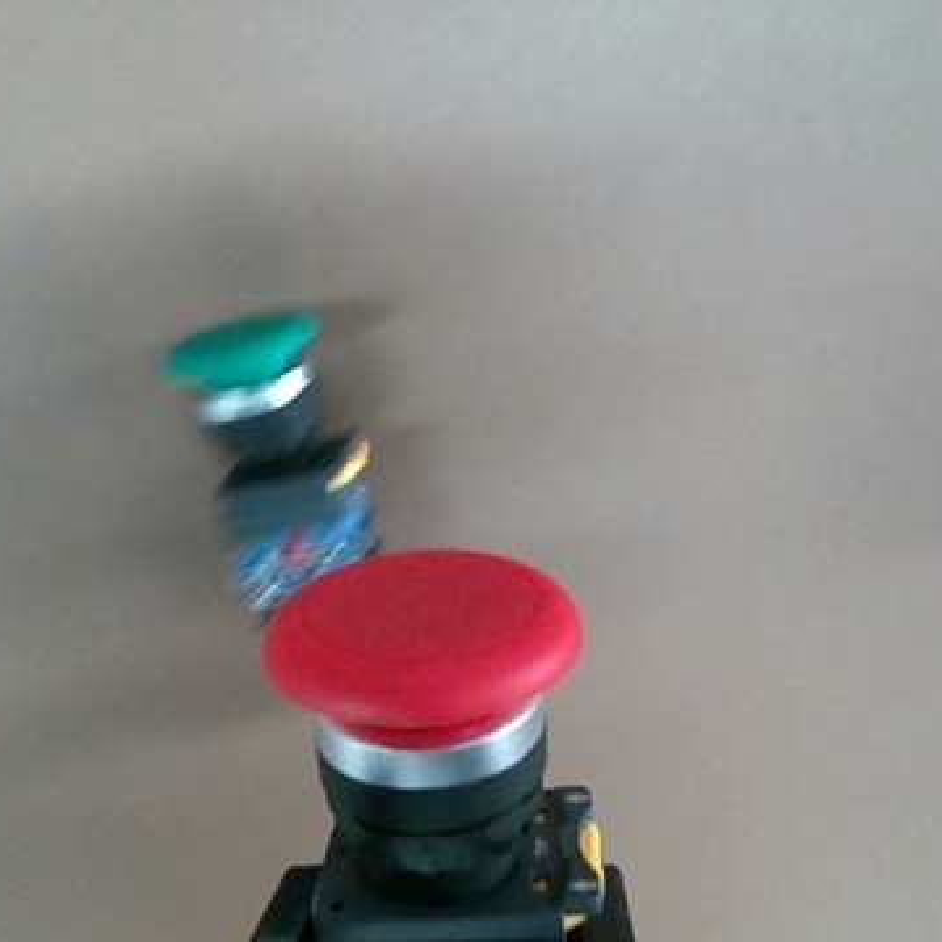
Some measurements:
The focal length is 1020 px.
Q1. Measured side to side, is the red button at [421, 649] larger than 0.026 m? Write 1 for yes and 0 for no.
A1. 1

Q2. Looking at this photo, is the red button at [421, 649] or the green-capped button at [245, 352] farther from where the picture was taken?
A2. green-capped button

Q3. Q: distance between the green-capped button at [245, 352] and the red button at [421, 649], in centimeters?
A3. 15.8

